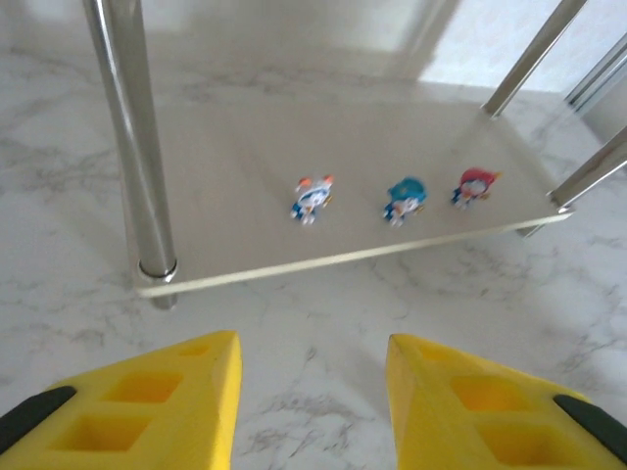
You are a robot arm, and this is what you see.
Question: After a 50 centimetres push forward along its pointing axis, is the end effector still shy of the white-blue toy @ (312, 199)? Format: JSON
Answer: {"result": false}

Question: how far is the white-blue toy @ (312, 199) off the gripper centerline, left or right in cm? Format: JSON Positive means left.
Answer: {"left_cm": 0.5}

